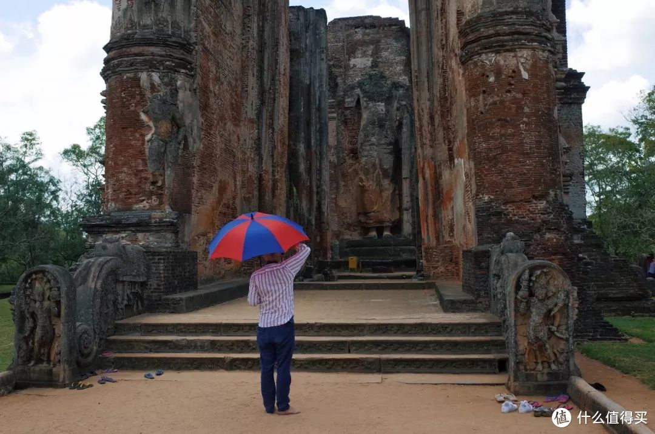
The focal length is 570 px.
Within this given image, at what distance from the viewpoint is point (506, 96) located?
8.12m

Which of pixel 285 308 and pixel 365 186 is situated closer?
pixel 285 308

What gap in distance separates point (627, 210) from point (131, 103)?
16809mm

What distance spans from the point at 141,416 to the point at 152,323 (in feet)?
8.03

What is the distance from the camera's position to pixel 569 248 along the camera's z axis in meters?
8.09

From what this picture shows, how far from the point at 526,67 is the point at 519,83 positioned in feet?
0.82

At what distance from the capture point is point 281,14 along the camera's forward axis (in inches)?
604

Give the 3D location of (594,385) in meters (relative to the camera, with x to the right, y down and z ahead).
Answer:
(2.43, 1.54, 5.16)

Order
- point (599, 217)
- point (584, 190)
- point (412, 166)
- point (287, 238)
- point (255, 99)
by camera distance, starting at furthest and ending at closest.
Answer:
1. point (599, 217)
2. point (412, 166)
3. point (584, 190)
4. point (255, 99)
5. point (287, 238)

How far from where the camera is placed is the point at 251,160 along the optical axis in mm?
13625

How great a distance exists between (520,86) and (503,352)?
4.02 m

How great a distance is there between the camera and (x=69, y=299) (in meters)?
5.75

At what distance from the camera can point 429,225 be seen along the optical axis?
1324 cm

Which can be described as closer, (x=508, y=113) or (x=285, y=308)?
(x=285, y=308)

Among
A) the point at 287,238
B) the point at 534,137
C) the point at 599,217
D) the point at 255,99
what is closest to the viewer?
the point at 287,238

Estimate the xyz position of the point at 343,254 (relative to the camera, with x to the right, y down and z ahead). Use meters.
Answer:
(0.61, 1.41, 21.44)

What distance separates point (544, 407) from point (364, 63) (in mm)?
20843

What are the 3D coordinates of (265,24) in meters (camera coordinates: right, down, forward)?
(-1.57, -4.90, 14.44)

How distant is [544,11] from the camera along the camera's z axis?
27.4ft

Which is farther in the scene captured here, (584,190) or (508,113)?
(584,190)

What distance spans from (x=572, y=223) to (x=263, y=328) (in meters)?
6.12

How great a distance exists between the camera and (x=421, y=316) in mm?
6973

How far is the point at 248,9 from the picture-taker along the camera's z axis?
44.8 feet
